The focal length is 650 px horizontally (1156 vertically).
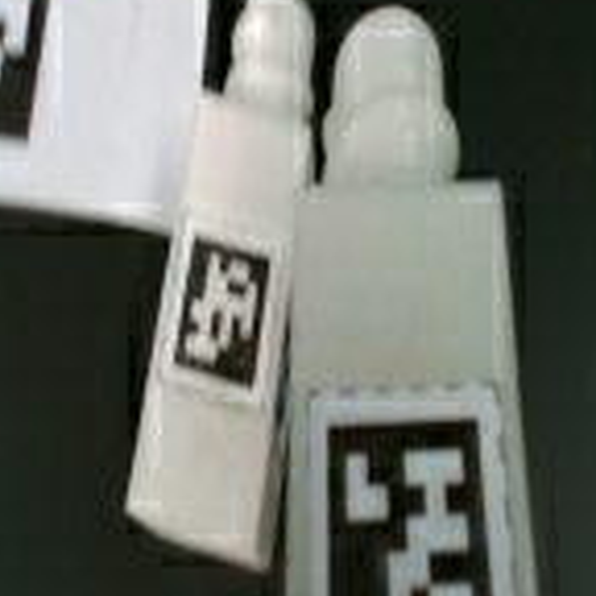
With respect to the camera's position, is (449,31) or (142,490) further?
(449,31)

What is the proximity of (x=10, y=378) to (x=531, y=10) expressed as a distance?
0.540 feet

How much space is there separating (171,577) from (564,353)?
0.114 metres

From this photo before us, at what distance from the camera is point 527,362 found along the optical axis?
180 mm

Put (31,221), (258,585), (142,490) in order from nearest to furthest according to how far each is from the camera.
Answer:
(142,490) < (258,585) < (31,221)

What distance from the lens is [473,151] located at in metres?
0.192

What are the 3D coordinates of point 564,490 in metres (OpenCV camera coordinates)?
(0.073, 0.030, 0.173)

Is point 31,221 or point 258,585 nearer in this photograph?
point 258,585

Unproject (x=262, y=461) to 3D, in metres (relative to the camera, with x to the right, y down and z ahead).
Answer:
(-0.008, 0.021, 0.151)

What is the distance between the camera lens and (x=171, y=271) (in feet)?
0.528

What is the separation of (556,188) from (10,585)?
0.164 m

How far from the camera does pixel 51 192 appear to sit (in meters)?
0.199

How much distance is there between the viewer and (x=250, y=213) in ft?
0.531

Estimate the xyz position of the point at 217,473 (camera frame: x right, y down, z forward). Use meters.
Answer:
(-0.018, 0.023, 0.151)

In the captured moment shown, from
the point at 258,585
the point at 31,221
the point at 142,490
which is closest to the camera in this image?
the point at 142,490

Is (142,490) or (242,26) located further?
(242,26)

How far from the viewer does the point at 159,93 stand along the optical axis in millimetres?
203

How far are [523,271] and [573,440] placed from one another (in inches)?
1.20

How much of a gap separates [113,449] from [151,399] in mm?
35

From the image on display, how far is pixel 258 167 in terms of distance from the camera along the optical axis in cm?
16.4

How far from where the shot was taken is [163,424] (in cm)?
15.4

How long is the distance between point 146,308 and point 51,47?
5.6 cm

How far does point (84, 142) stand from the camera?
0.201 meters
